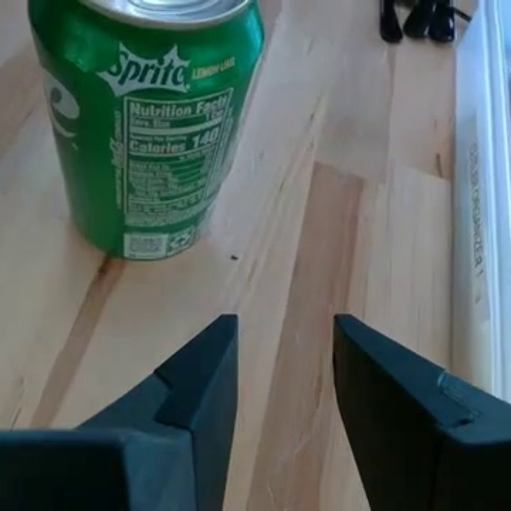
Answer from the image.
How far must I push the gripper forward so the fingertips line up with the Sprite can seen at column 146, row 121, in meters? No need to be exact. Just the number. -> 0.03
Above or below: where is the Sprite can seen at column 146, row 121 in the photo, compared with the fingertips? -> above
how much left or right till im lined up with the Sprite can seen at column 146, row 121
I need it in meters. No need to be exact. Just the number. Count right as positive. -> -0.04
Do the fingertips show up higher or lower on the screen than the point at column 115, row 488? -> higher
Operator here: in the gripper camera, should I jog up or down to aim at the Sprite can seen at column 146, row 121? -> up
